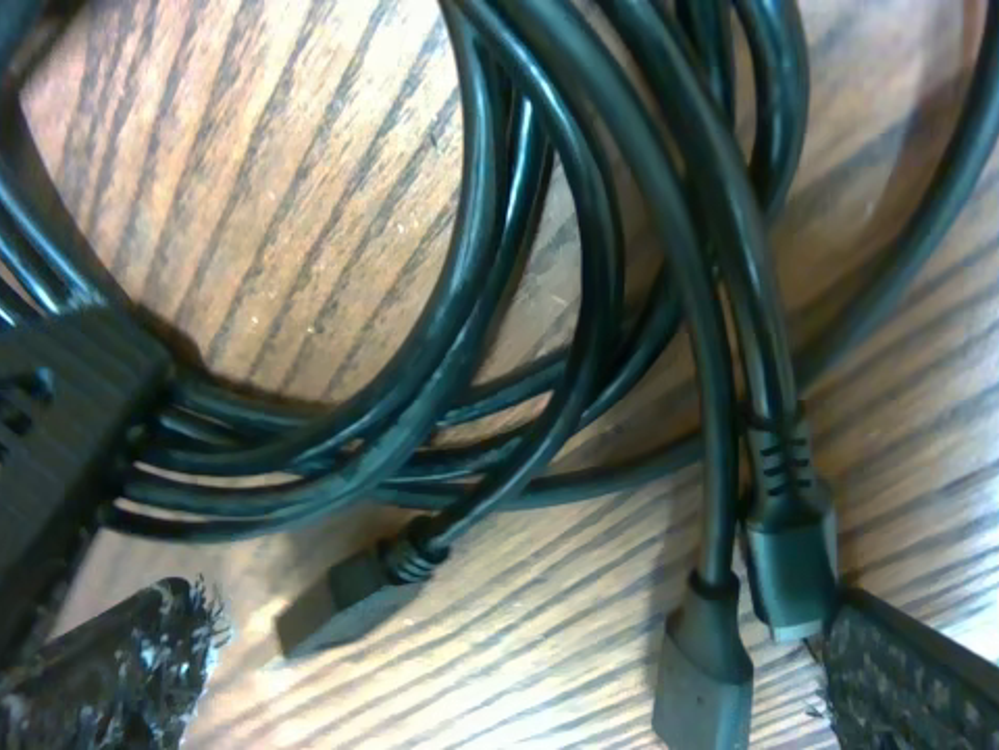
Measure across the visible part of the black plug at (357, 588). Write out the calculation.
Actual size ≈ 1.4 cm
Edge pixels: (338, 563), (382, 621)
Size in pixels = √((382 − 338)² + (621 − 563)²) = 73 px
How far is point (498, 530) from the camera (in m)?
0.11
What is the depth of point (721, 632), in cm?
9.2
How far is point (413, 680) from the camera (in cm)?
13.2
